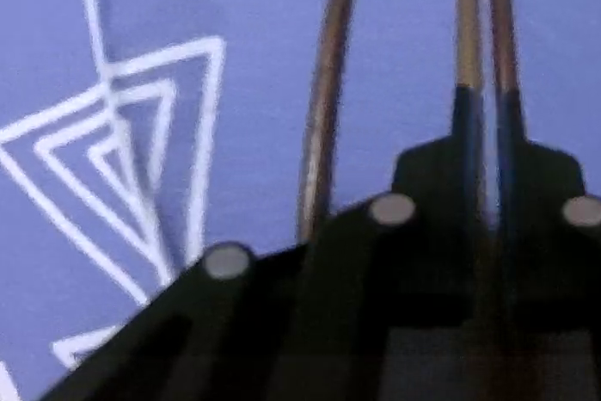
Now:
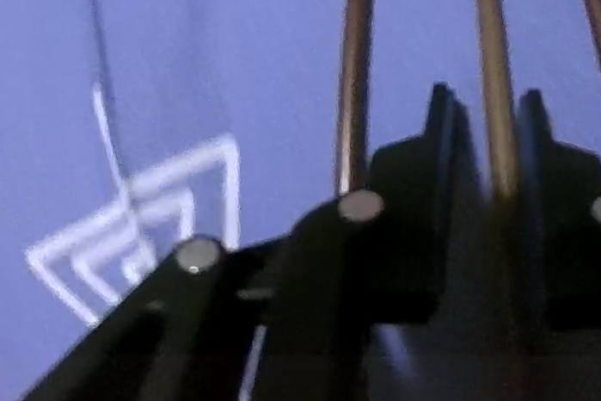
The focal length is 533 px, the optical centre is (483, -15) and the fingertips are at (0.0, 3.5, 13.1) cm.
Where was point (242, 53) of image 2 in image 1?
out of view
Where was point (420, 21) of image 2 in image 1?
out of view
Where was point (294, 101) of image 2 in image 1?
[282, 12]
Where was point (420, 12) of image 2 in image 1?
out of view
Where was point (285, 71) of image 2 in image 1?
out of view
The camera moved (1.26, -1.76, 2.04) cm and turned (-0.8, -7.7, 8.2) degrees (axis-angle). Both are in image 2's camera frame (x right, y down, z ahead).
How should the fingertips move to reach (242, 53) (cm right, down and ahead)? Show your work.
Same point in image 1: out of view, so can't triangulate
Estimated depth ~ 13.1 cm
Right of the camera ~ -6.4 cm
Down from the camera ~ 1.8 cm
From the fingertips = (right, down, depth) - fingertips = (-6.4, 1.8, 13.1) - (0.0, 3.5, 13.1) = (-6.4, -1.7, 0.0) cm
Between the fingers? no
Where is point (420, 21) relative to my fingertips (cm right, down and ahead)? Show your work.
Same point in image 1: out of view, so can't triangulate
Estimated depth ~ 13.9 cm
Right of the camera = (x - centre x) * depth / focal length = (420 - 483) * 13.9 / 533 = -1.6 cm
Down from the camera = (y - centre y) * depth / focal length = (21 - (-15)) * 13.9 / 533 = 0.9 cm
From the fingertips = (right, down, depth) - fingertips = (-1.6, 0.9, 13.9) - (0.0, 3.5, 13.1) = (-1.6, -2.6, 0.8) cm
Between the fingers? no
